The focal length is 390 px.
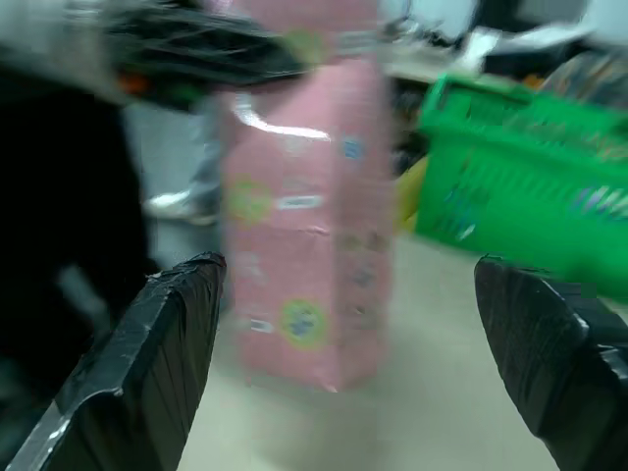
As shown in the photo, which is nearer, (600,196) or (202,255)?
(202,255)

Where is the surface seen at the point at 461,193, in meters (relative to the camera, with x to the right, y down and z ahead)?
(0.188, -0.053, 0.480)

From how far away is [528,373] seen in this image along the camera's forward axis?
0.249ft

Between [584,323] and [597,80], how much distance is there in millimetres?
1148

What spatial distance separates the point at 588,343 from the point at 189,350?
0.069m

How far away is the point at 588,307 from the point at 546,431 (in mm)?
24

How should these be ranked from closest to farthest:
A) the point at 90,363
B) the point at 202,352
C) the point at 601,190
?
the point at 90,363 < the point at 202,352 < the point at 601,190

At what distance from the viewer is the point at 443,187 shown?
487 millimetres

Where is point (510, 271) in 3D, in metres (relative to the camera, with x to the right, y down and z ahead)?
(0.044, 0.008, 0.085)

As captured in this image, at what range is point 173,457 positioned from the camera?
68 millimetres

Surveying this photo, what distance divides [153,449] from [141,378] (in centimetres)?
1.3

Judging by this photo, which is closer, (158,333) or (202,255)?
(158,333)

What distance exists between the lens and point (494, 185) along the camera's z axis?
457 millimetres

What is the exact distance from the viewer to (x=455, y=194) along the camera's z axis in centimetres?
48.4

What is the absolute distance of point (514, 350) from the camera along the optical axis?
0.082 m

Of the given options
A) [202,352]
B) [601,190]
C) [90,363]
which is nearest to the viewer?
[90,363]

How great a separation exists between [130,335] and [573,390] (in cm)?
7.3

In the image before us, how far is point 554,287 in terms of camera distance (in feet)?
0.234

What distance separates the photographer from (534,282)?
0.076m

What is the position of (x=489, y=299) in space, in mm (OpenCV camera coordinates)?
(44, 16, 95)

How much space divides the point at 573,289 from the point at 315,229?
0.122m

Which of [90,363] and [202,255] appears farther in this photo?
[202,255]

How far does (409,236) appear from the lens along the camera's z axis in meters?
0.471
